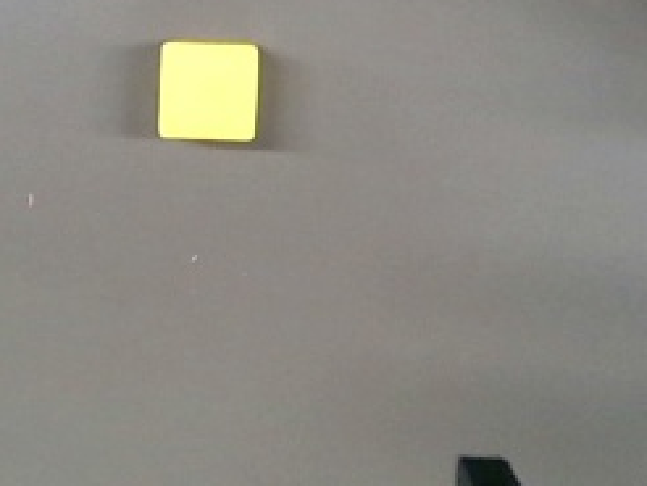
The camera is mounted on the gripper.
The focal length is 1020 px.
### Quick check: width of the block? Reply in plain English.
Looks like 5cm.

